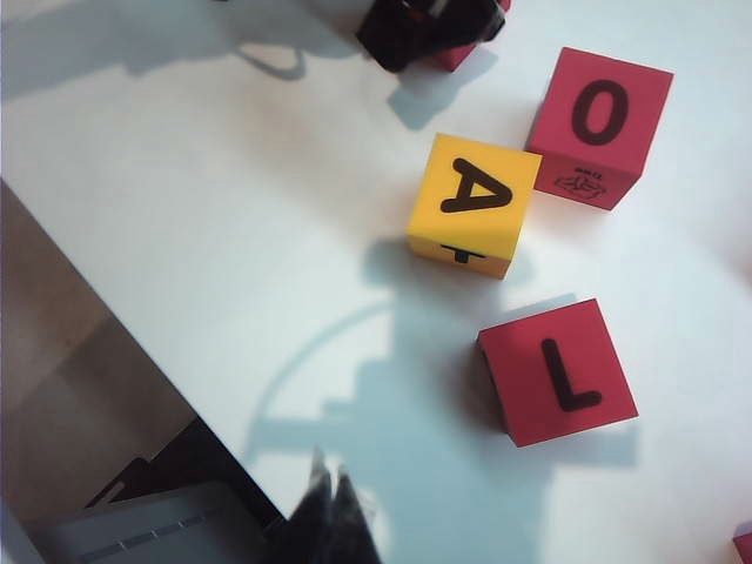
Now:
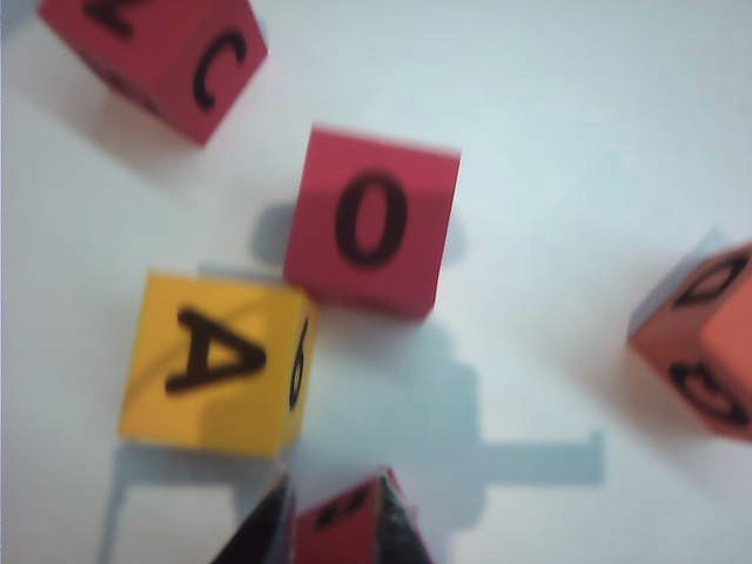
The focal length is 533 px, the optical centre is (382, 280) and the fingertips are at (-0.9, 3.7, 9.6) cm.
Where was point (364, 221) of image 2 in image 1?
[594, 114]
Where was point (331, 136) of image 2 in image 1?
[577, 54]
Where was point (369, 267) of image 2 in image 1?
[594, 144]
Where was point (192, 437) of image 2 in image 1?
[454, 239]
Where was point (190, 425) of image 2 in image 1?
[454, 231]
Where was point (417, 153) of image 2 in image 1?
[641, 69]
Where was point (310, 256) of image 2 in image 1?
[551, 133]
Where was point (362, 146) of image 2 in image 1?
[600, 61]
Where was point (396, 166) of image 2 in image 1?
[624, 77]
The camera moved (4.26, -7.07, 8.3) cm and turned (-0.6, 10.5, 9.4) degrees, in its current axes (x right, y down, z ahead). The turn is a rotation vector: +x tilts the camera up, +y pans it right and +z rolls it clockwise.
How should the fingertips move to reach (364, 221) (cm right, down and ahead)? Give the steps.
In image 1: (594, 114)
Lens distortion: small
Without the rotation = (594, 114) rotated by (0.6, -10.5, -9.4) degrees = (460, 93)
Shift in y = 93 - 221 = -128 px
Pixels from centre = 93 - 280 = -187 px
Depth = (focal length * move down - pixels from centre * move ahead) / shift = (533 * (-7.07) - (-187) * 8.3) / (-128) = (-3768.31 - (-1552.1)) / (-128) = -2216.21 / (-128) = 17.3 cm
Right of the camera = (x - centre x) * depth / focal length = (364 - 382) * 17.3 / 533 = -0.6 cm
Down from the camera = (y - centre y) * depth / focal length = (221 - 280) * 17.3 / 533 = -1.9 cm
From the fingertips = (right, down, depth) - fingertips = (-0.6, -1.9, 17.3) - (-0.9, 3.7, 9.6) = (0.3, -5.6, 7.7) cm
Between the fingers? no
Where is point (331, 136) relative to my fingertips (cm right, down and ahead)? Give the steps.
In image 1: (577, 54)
Lens distortion: small
Without the rotation = (577, 54) rotated by (0.6, -10.5, -9.4) degrees = (435, 37)
Shift in x = 435 - 331 = 104 px
Pixels from centre = 435 - 382 = 53 px
Depth = (focal length * move right - pixels from centre * move ahead) / shift = (533 * 4.26 - 53 * 8.3) / 104 = (2270.58 - 439.9) / 104 = 1830.68 / 104 = 17.6 cm
Right of the camera = (x - centre x) * depth / focal length = (331 - 382) * 17.6 / 533 = -1.7 cm
Down from the camera = (y - centre y) * depth / focal length = (136 - 280) * 17.6 / 533 = -4.8 cm
From the fingertips = (right, down, depth) - fingertips = (-1.7, -4.8, 17.6) - (-0.9, 3.7, 9.6) = (-0.8, -8.5, 8.0) cm
Between the fingers? no
